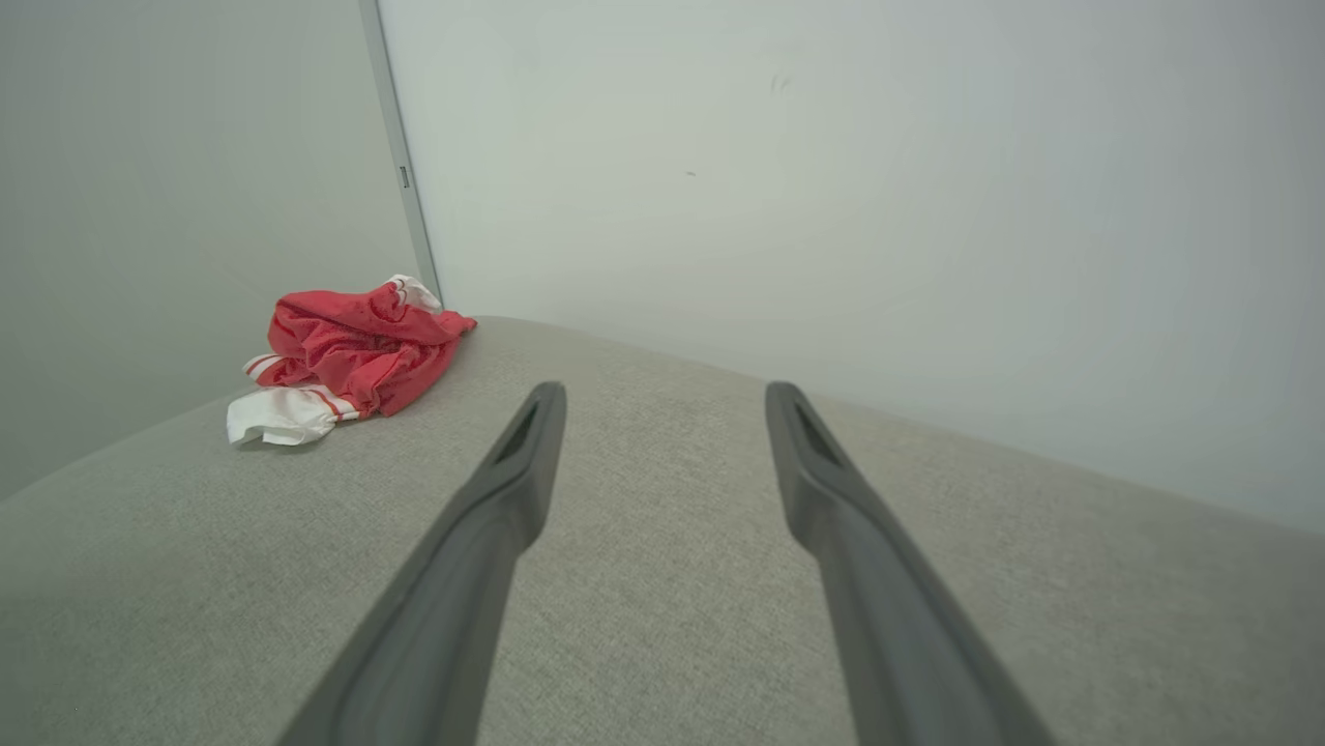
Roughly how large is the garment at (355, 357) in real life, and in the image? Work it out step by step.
True span ~ 18.8 cm
Edge pixels: (249, 376), (458, 340)
Span in the image = sqrt((458 - 249)**2 + (376 - 340)**2) = 212 px
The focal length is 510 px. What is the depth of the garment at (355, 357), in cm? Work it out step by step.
Distance from the camera = focal length * true span / span in the image = 510 * 18.8 / 212 = 45.2 cm
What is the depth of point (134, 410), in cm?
69.4
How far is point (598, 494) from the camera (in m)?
0.307
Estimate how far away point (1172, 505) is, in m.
0.297
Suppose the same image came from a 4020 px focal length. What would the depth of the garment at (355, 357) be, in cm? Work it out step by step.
Distance from the camera = focal length * true span / span in the image = 4020 * 18.8 / 212 = 356.5 cm
